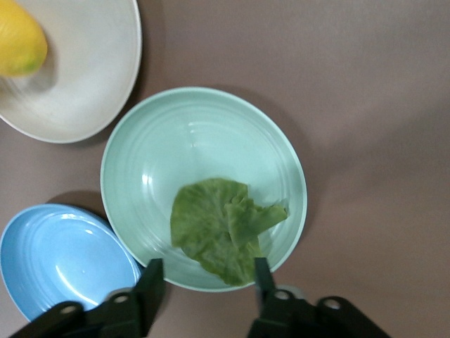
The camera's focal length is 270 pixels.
How far ahead, along the approach direction, is the mint plate at (203, 134) from the gripper fingers? Tell me briefly.
Approximately 91 mm.

lateral delta fingertips to the mint plate at (203, 134)
Tell me briefly.
That's 9 mm to the left.

For alignment with the mint plate at (203, 134), how much vertical motion in the tool frame does the gripper need? Tell me briefly.
Looks like 82 mm up.

